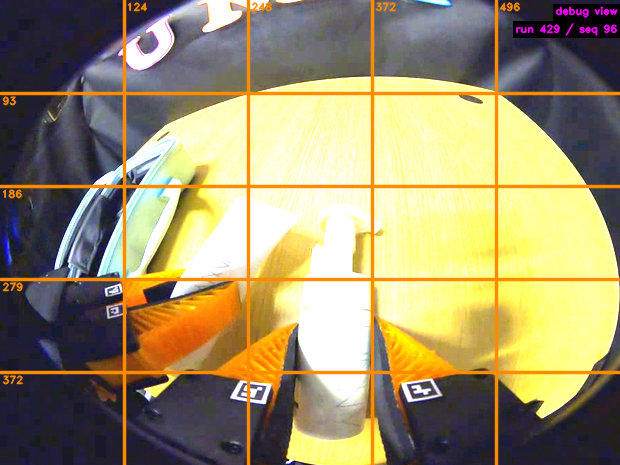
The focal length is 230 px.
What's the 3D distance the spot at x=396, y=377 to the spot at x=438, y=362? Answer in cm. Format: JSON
{"estimate_cm": 2.5}

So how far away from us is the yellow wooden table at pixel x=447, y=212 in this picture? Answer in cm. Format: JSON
{"estimate_cm": 17.2}

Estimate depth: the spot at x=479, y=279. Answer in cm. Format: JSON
{"estimate_cm": 13.3}

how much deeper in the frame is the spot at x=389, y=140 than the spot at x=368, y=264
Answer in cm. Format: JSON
{"estimate_cm": 7.6}

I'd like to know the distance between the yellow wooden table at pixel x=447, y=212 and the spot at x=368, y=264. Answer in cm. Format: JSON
{"estimate_cm": 9.3}

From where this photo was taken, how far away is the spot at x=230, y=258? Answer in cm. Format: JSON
{"estimate_cm": 13.8}

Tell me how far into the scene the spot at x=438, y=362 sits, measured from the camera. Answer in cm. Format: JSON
{"estimate_cm": 7.4}

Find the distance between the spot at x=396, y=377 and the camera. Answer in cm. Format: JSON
{"estimate_cm": 6.9}

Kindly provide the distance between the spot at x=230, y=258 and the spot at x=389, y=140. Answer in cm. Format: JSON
{"estimate_cm": 24.0}

